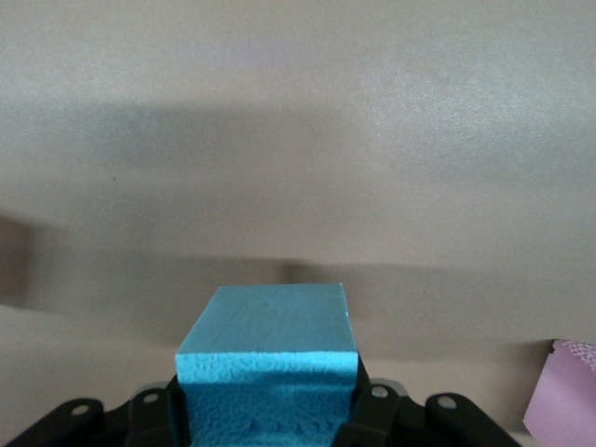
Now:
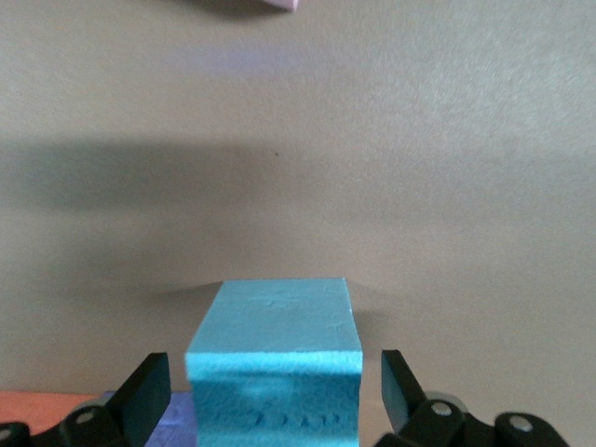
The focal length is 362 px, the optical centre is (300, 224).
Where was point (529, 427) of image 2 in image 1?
on the gripper
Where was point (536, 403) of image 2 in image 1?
out of view
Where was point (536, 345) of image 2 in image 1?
out of view
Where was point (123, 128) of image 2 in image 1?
out of view
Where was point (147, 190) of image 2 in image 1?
out of view
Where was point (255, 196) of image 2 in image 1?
out of view
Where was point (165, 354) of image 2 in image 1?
on the gripper
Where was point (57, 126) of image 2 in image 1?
out of view
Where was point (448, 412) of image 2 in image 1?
on the gripper
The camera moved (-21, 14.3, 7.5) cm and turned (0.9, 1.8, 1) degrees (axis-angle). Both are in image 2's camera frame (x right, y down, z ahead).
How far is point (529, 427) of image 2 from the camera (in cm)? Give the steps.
In image 1: it moves with the camera, so can't triangulate
Depth ≈ 9.3 cm
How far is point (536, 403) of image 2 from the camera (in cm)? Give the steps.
In image 1: out of view, so can't triangulate
Depth ≈ 19.3 cm
